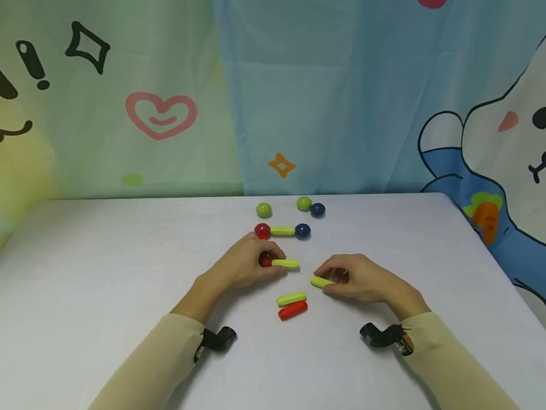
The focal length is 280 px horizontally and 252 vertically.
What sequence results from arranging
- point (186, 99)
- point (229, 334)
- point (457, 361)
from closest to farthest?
point (457, 361), point (229, 334), point (186, 99)

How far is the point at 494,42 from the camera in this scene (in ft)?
1.40

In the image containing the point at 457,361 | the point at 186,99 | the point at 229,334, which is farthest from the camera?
the point at 186,99

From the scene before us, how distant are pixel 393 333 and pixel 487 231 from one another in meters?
0.42

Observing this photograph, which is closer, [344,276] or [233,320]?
[233,320]

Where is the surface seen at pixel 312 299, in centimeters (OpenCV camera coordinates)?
(7.1, 18.8, 50.3)

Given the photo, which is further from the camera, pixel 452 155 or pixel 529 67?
pixel 452 155

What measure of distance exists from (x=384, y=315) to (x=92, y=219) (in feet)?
2.05

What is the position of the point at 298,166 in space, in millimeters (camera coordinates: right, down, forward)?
(57, -96, 622)

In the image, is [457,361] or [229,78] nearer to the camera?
[457,361]

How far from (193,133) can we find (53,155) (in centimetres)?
27.0

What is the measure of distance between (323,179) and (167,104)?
37.4 cm

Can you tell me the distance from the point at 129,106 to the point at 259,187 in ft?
1.06

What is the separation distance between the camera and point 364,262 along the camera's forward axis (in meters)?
0.46

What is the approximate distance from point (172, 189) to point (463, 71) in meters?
0.64

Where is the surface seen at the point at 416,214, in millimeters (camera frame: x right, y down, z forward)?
(335, 24, 649)

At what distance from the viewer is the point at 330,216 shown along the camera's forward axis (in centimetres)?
64.1

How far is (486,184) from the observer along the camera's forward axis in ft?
1.97

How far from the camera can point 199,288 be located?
43.9 cm

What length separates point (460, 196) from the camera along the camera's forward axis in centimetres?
64.1

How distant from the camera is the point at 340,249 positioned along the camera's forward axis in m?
0.59

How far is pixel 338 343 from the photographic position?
45.4 centimetres

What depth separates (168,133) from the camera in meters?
0.57
